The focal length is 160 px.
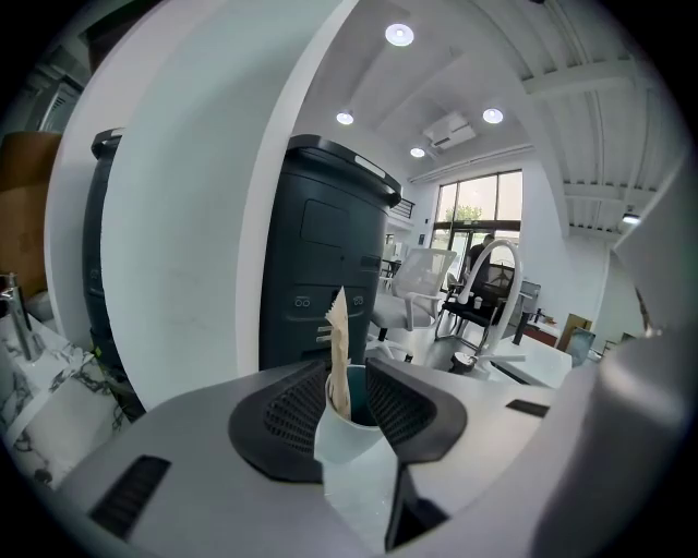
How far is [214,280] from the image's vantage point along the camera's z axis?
14.2 cm

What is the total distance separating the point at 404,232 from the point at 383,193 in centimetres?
727.5

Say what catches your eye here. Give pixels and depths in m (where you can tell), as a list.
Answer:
- dark cabinet (326, 262): 0.503 m
- toothbrush (338, 350)
- cup (340, 436)

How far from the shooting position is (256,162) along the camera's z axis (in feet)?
0.440

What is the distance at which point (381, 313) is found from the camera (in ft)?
2.884

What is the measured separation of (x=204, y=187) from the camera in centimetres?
11.6

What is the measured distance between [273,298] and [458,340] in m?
2.196

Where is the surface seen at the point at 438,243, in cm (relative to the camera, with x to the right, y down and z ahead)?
(368.9, -143.3, 609.2)

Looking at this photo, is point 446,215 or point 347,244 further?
point 446,215

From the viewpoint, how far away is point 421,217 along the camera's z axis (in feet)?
21.367

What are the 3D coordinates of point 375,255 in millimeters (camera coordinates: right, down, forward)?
(110, -92, 637)

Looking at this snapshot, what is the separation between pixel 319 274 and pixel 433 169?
7252 millimetres

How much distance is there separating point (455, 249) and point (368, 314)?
20.215ft

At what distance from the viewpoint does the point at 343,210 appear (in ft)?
1.614

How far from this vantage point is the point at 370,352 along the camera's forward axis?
3.508 feet

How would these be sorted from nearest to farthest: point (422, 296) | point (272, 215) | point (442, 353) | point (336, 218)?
point (272, 215)
point (336, 218)
point (422, 296)
point (442, 353)

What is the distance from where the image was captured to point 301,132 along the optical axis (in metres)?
4.292

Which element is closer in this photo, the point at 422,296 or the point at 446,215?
the point at 422,296
